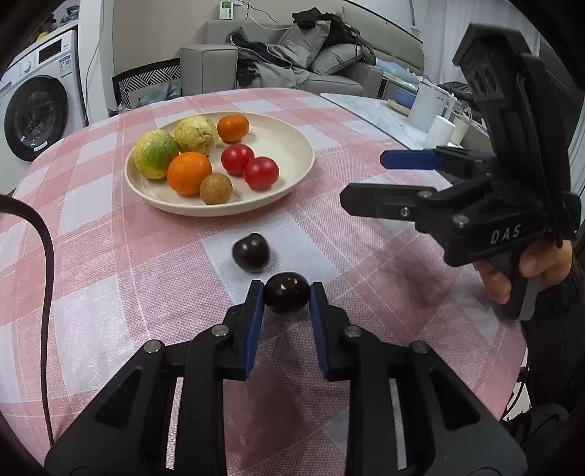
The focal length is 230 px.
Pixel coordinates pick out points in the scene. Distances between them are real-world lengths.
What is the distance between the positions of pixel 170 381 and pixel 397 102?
4.229 ft

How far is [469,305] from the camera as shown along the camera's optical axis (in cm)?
14.8

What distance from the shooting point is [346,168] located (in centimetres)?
25.8

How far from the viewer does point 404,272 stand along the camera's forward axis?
0.543 feet

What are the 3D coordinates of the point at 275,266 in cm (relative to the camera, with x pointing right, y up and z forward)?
(-0.8, -2.6, 15.6)

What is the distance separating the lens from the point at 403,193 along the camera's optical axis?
10.2 cm

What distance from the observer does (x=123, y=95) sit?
106.5 centimetres

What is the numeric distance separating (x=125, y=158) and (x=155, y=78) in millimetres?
1603

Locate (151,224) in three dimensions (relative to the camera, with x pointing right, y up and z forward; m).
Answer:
(-0.113, 0.004, 0.164)

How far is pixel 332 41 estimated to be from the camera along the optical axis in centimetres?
120.9

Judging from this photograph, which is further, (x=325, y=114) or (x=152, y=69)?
(x=152, y=69)

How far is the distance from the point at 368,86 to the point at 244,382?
1911 millimetres

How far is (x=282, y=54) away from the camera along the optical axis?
1.052 m

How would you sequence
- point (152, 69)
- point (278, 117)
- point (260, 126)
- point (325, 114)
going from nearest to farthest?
point (260, 126), point (278, 117), point (325, 114), point (152, 69)

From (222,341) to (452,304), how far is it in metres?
0.185

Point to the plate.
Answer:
[296, 175]

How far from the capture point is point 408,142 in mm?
622

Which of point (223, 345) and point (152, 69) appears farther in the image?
point (152, 69)
